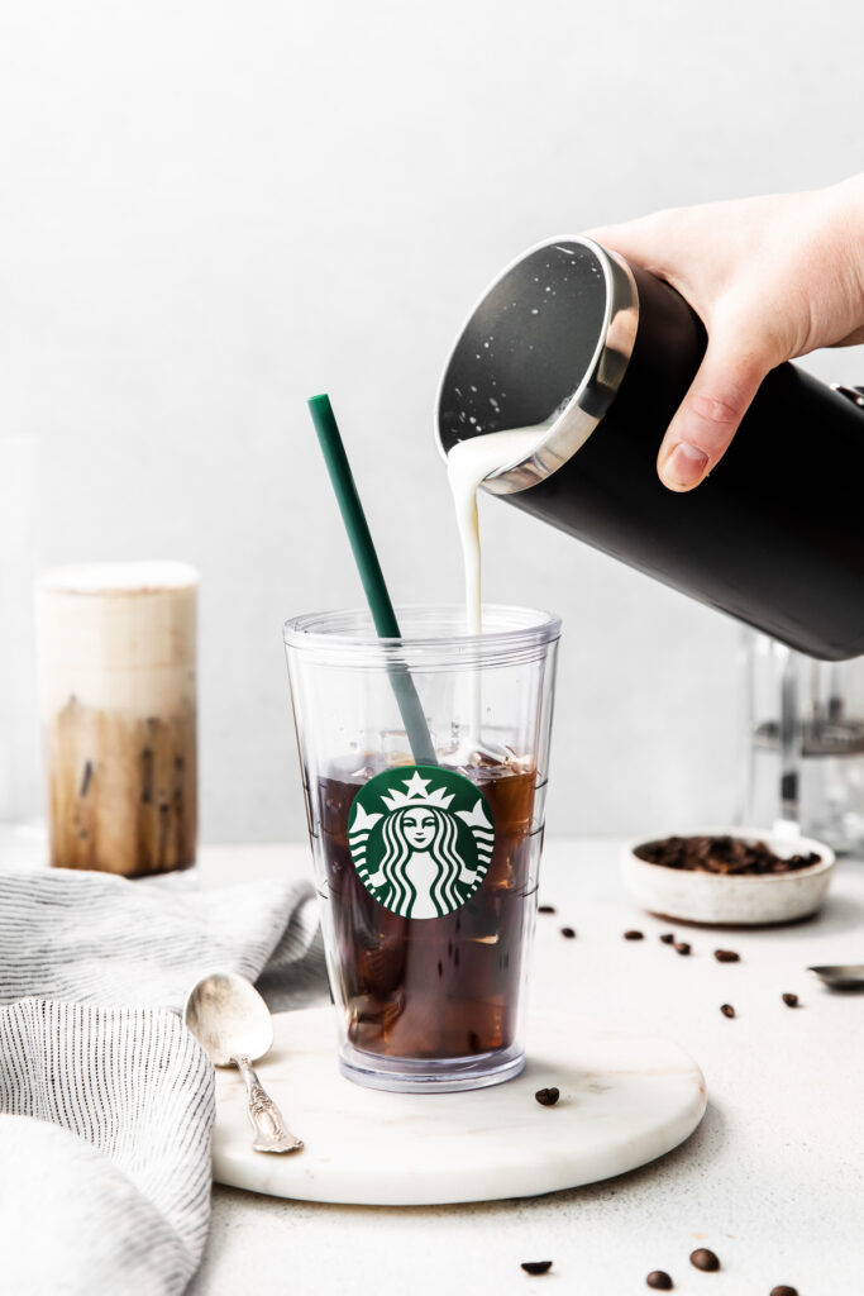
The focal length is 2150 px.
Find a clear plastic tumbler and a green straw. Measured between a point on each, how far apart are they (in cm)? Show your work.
Clear plastic tumbler: pixel (425, 832), depth: about 70.3 cm
Green straw: pixel (371, 575), depth: about 72.5 cm
Gap across the image: about 8.7 cm
Depth gap = 72.5 - 70.3 = 2.2 cm
Straight-line distance = sqrt(gap across the image^2 + depth gap^2) = sqrt(8.7^2 + 2.2^2) = 9.0 cm
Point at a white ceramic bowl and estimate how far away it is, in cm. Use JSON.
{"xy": [730, 885], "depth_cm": 93.0}
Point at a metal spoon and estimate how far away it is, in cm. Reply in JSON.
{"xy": [239, 1046], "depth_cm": 75.4}
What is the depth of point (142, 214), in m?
1.084
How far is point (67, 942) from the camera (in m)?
0.833
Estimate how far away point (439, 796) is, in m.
0.703
